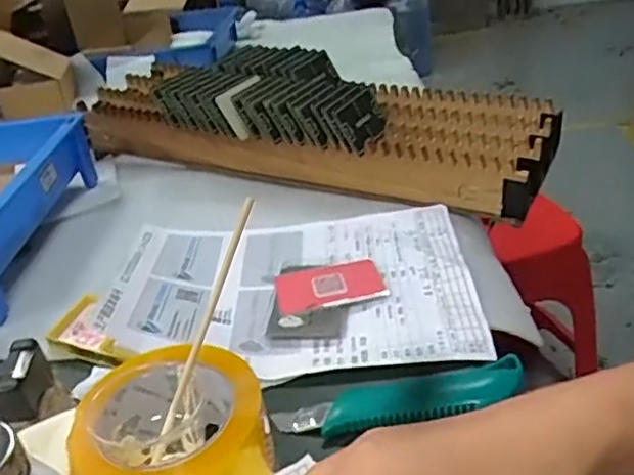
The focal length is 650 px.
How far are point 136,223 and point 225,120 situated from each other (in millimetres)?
147

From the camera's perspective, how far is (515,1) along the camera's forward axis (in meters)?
2.404

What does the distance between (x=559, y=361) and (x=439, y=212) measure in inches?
39.65

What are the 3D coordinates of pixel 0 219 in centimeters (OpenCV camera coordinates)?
(-28.4, -1.6, 58.7)

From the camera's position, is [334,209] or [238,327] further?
[334,209]

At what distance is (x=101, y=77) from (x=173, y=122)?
380mm

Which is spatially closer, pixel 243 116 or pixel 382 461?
pixel 382 461

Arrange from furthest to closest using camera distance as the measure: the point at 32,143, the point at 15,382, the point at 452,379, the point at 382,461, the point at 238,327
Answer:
the point at 32,143 → the point at 238,327 → the point at 452,379 → the point at 15,382 → the point at 382,461

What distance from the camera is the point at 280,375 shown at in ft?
1.528

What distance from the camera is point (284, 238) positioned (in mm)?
617

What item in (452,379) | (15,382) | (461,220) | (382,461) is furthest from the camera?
(461,220)

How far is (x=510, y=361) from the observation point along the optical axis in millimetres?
430

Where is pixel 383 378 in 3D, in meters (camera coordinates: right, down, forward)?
(0.046, 0.097, 0.452)

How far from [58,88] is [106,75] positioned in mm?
83

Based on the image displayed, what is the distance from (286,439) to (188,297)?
16.3 cm

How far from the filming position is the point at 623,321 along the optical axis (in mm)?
1511

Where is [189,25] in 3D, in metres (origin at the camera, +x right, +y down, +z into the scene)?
(-0.233, -0.389, 1.200)

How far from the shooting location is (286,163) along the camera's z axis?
27.56 inches

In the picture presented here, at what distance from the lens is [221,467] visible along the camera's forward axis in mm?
382

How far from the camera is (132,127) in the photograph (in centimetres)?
79.2

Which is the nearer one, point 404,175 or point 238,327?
point 238,327

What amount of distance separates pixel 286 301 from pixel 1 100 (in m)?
0.693

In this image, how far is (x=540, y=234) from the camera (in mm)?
1041
